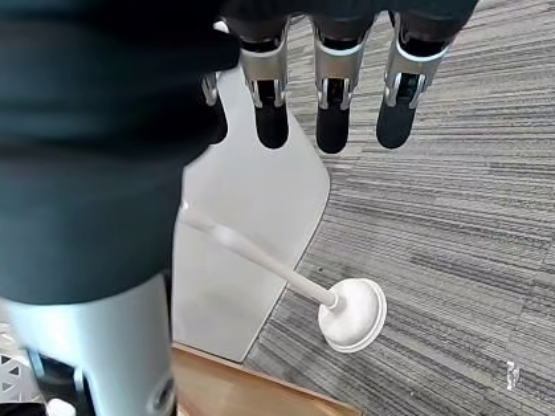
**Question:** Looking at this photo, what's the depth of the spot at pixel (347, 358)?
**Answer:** That's 72.4cm.

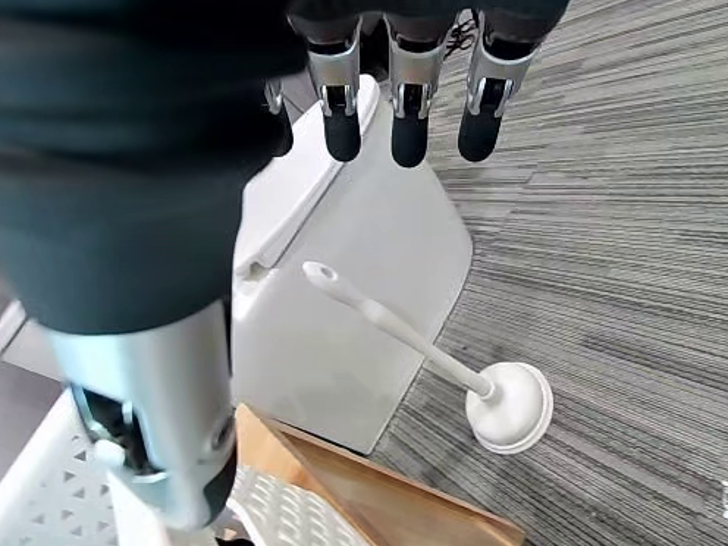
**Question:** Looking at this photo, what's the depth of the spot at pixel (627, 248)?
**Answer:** That's 74.1cm.

